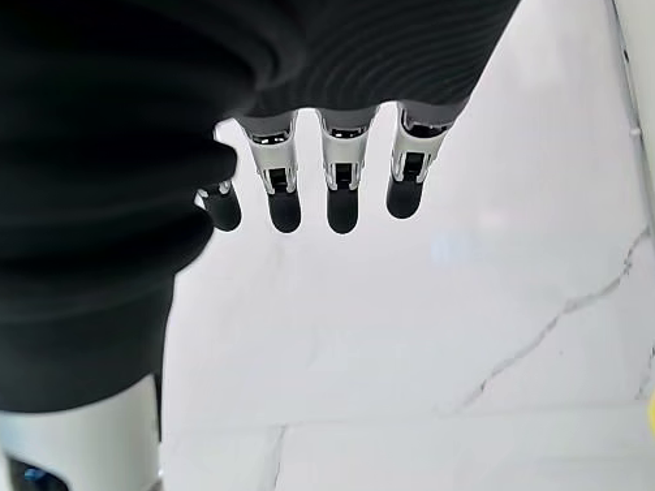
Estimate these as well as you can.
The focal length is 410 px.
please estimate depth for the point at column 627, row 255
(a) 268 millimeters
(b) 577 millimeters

b

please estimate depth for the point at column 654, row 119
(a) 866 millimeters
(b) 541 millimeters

b

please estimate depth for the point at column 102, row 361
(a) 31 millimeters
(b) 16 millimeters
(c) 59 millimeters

c

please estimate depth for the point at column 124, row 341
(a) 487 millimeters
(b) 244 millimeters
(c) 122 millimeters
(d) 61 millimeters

d

